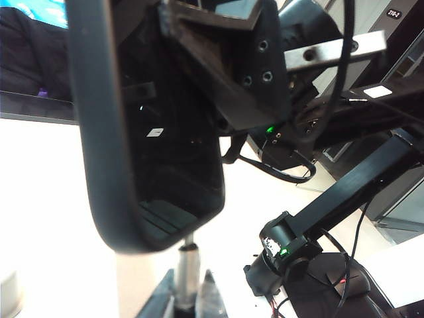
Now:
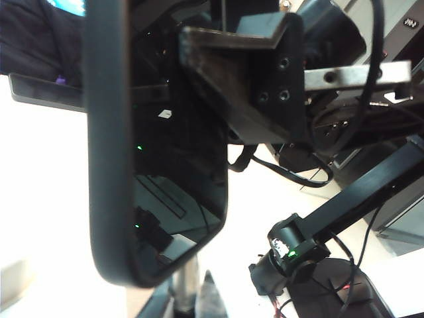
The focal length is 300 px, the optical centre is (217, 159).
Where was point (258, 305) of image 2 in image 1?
[255, 305]
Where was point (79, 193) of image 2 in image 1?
[66, 207]
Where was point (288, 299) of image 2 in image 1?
[285, 298]
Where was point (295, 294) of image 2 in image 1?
[291, 292]
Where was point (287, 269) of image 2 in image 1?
[280, 268]
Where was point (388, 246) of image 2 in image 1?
[387, 234]
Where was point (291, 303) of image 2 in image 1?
[288, 301]
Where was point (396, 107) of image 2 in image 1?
[375, 102]
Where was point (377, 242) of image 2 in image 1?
[376, 231]
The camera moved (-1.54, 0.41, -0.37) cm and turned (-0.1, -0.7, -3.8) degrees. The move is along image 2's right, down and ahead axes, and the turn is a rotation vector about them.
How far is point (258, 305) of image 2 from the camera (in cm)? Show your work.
Same point in image 1: (255, 305)
Lens distortion: small
Without the rotation = (255, 305) rotated by (0.1, 0.7, 3.8) degrees = (249, 307)
Shift in x = 249 - 258 = -9 px, too small to triangulate
Depth by eye ~ 51.1 cm
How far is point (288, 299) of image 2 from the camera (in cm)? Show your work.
Same point in image 1: (285, 298)
Lens distortion: small
Without the rotation = (285, 298) rotated by (0.1, 0.7, 3.8) degrees = (279, 302)
Shift in x = 279 - 288 = -9 px, too small to triangulate
Depth by eye ~ 55.7 cm
